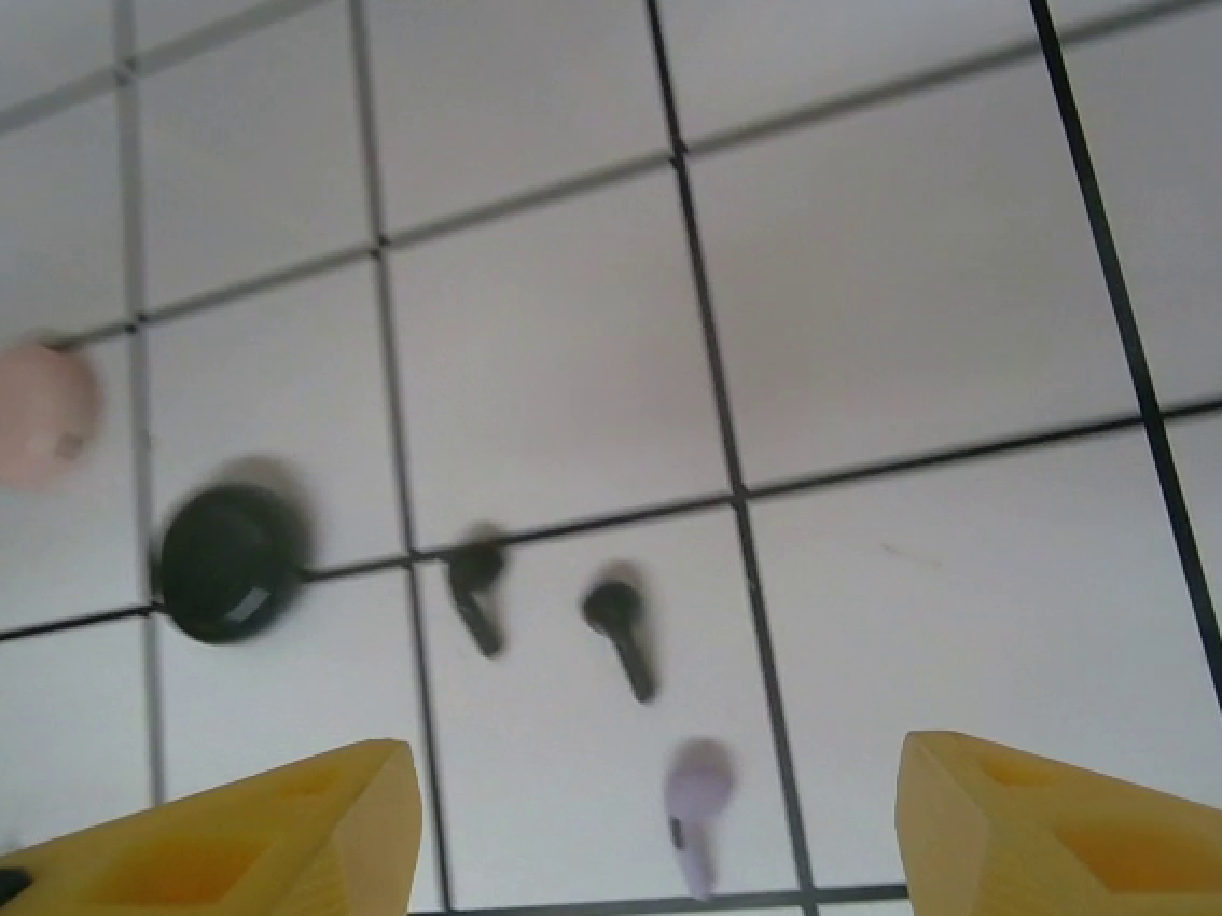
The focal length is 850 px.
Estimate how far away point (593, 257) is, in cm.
24.7
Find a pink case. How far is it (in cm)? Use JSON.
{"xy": [22, 408], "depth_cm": 28.2}
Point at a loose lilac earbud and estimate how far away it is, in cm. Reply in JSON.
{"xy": [697, 805], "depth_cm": 21.7}
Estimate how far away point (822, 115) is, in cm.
23.3
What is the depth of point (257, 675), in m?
0.263
